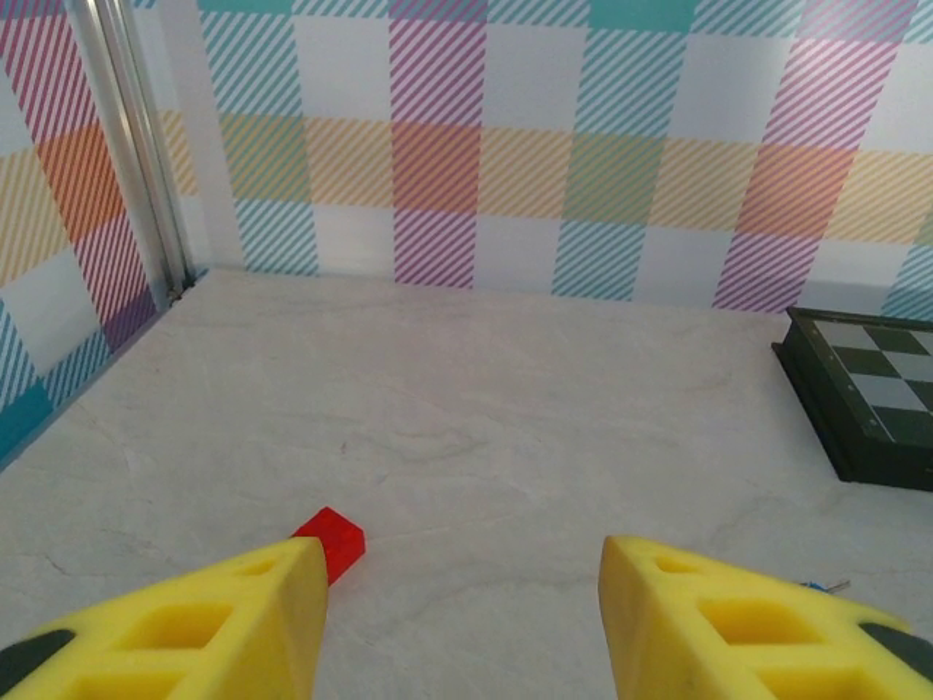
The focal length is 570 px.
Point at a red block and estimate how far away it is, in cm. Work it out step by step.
Location: (341, 538)
Endpoints: (311, 519), (352, 563)
Apparent span = √((352 − 311)² + (563 − 519)²) = 60 px
Physical span ≈ 3.5 cm
Distance = focal length × physical span / apparent span = 570 × 3.5 / 60 = 33.2 cm
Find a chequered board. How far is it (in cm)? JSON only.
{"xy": [879, 363], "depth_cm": 45.5}
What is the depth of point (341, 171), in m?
0.584
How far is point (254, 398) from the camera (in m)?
0.459
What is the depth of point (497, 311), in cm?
58.5
